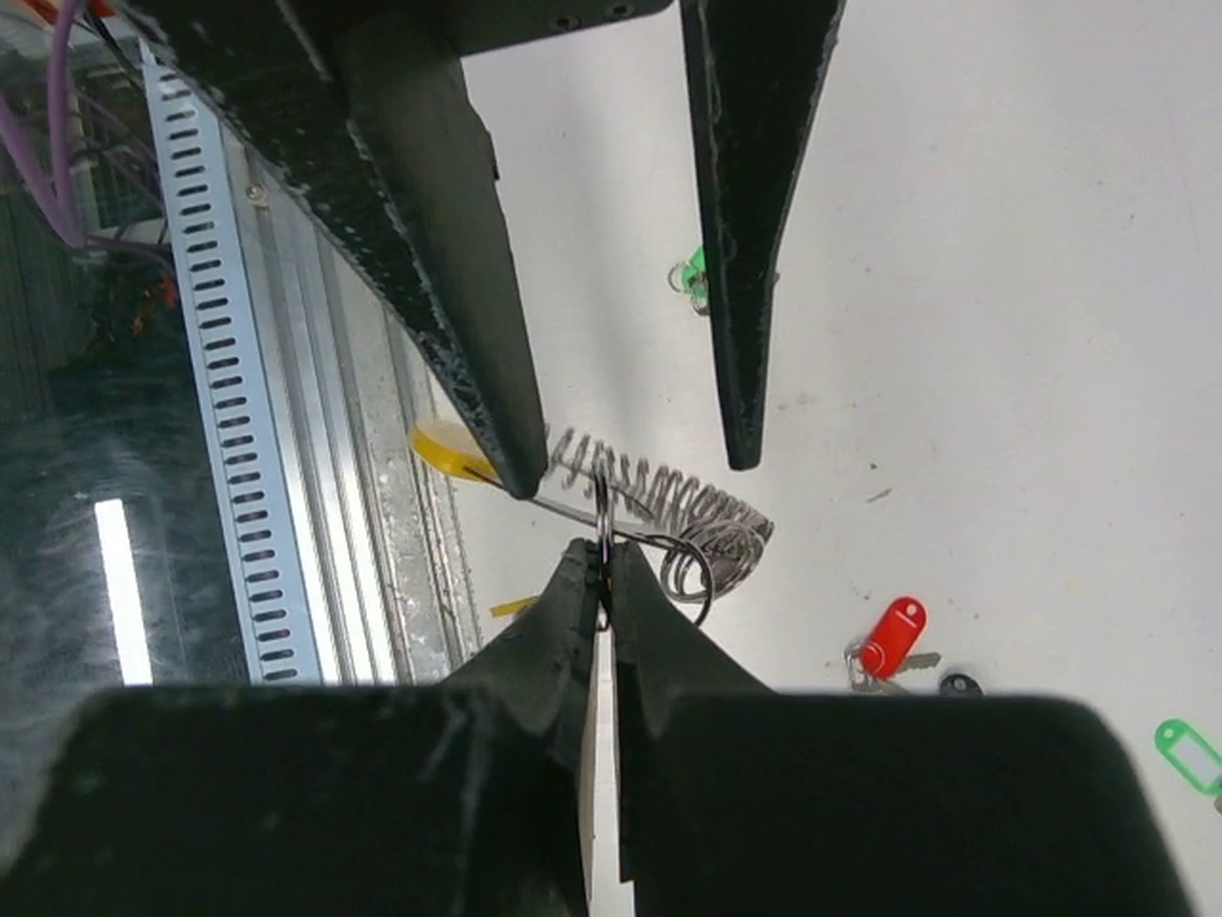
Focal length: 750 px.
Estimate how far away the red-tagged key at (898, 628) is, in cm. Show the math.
Physical size ≈ 4.9 cm
Opposite edges: (869, 673), (917, 600)
Apparent size = √((917 - 869)² + (673 - 600)²) = 87 px
Depth = focal length × physical size / apparent size = 750 × 4.9 / 87 = 42.2 cm
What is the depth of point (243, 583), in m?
0.41
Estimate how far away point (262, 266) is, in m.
0.41
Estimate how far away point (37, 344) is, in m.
0.41
